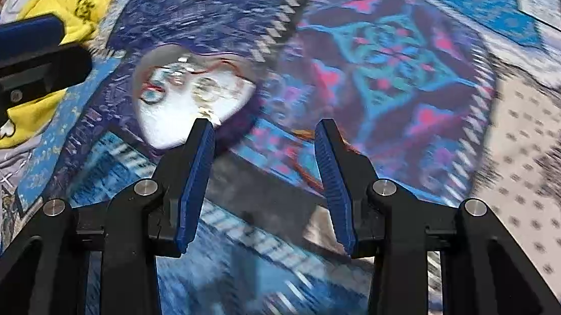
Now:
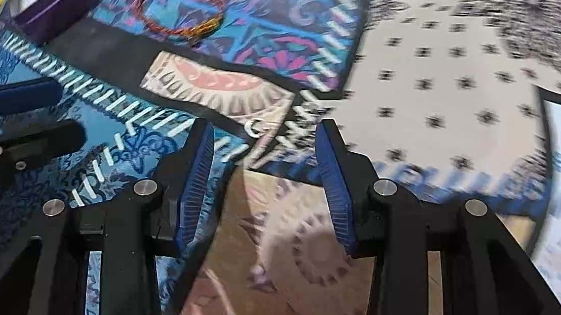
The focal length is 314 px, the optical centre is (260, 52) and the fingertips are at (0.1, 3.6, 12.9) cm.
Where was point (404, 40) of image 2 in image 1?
[500, 210]
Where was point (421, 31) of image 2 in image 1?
[512, 203]
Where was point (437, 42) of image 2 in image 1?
[522, 215]
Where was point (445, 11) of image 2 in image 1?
[529, 188]
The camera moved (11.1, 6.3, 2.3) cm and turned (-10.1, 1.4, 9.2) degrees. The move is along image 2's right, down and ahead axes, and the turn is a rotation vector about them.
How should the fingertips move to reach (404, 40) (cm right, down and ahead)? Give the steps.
In image 1: (500, 210)
Lens distortion: too large to triangulate
Depth ~ 15.2 cm
Right of the camera ~ 7.6 cm
Down from the camera ~ -0.6 cm
Offset = (right, down, depth) - fingertips = (7.6, -0.6, 15.2) - (0.1, 3.6, 12.9) = (7.5, -4.2, 2.3) cm
If I closed now, would that point be between the fingertips? no
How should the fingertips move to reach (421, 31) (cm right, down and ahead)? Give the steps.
In image 1: (512, 203)
Lens distortion: too large to triangulate
Depth ~ 15.0 cm
Right of the camera ~ 8.5 cm
Down from the camera ~ -1.1 cm
Offset = (right, down, depth) - fingertips = (8.5, -1.1, 15.0) - (0.1, 3.6, 12.9) = (8.4, -4.7, 2.1) cm
If I closed now, would that point be between the fingertips? no
